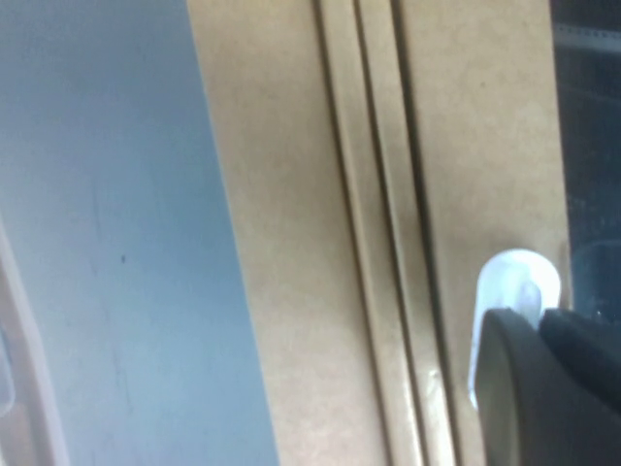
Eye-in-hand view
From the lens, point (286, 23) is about 124 mm away.
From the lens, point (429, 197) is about 129 mm away.
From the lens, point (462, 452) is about 141 mm away.
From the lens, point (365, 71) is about 125 mm away.
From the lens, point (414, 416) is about 141 mm away.
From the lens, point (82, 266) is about 150 mm away.
